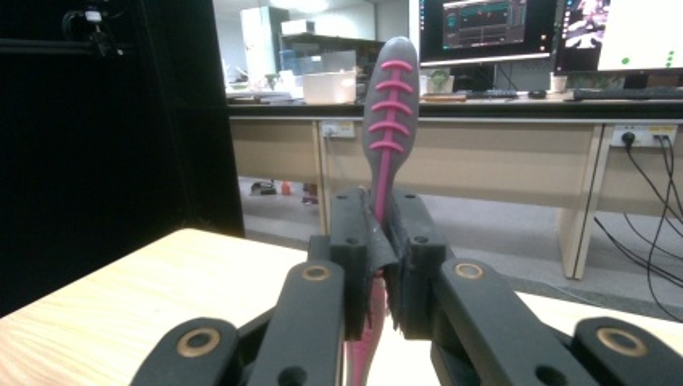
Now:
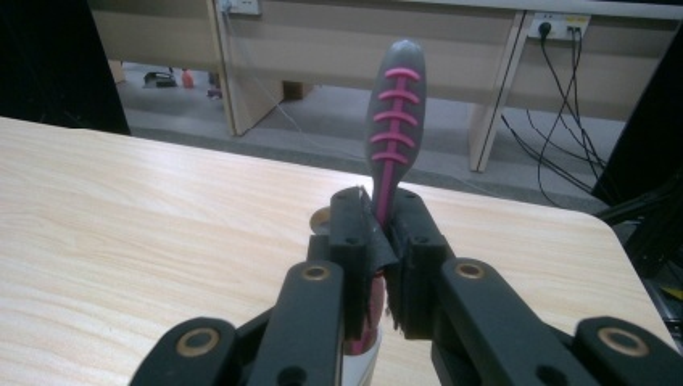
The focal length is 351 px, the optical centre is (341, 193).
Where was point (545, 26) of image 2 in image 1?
[628, 136]
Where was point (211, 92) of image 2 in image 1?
[306, 198]
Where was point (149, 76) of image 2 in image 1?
[254, 186]
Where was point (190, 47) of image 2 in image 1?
[296, 164]
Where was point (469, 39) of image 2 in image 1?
[549, 150]
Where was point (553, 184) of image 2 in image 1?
[670, 295]
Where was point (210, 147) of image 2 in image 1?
[304, 247]
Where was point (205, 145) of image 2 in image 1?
[300, 246]
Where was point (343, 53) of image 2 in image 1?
[428, 166]
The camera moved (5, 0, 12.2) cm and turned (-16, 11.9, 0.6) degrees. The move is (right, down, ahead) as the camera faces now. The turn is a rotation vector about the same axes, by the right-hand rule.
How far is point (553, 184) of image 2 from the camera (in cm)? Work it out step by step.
In image 1: (670, 295)
Lens distortion: small
With the camera's turn undone = (670, 295) rotated by (16, -11.9, -0.6) degrees = (546, 184)
Parallax in x = 546 - 553 = -7 px, too small to triangulate
Estimated depth ≈ 152.6 cm
